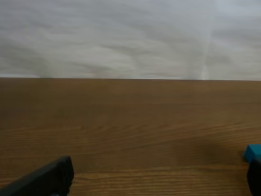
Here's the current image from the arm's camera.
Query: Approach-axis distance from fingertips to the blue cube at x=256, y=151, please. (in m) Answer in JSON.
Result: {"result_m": 0.19}
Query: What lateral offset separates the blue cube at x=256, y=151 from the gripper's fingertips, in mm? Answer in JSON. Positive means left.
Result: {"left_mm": -165}
